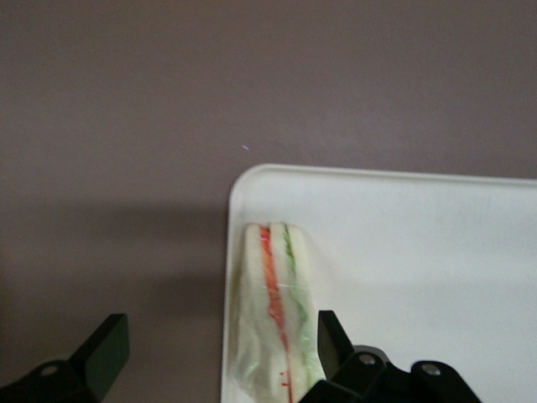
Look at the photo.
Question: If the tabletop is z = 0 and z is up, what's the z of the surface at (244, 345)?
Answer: 79 mm

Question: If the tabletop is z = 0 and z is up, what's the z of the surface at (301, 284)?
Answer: 64 mm

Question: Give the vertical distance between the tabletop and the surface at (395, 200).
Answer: 0 mm

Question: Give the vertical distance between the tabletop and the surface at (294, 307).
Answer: 77 mm

